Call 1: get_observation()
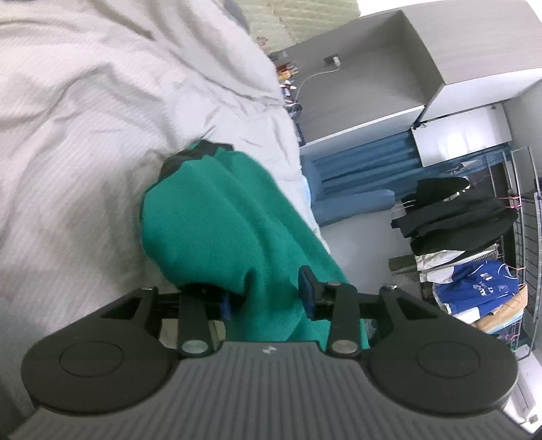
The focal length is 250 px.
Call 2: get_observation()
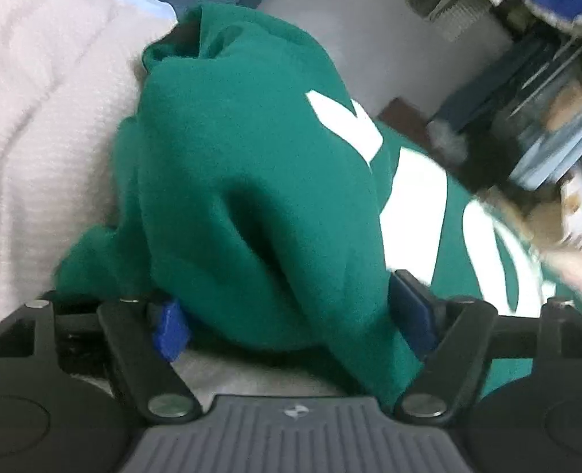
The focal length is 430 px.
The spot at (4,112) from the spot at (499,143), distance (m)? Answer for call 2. That's roughly 1.85 m.
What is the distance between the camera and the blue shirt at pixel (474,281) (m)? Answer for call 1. Its depth is about 1.31 m.
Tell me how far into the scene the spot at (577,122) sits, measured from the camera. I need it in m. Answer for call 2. About 1.13 m.
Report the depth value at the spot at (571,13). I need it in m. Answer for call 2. Somewhere near 0.93 m.
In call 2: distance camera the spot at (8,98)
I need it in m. The depth is 0.18 m.
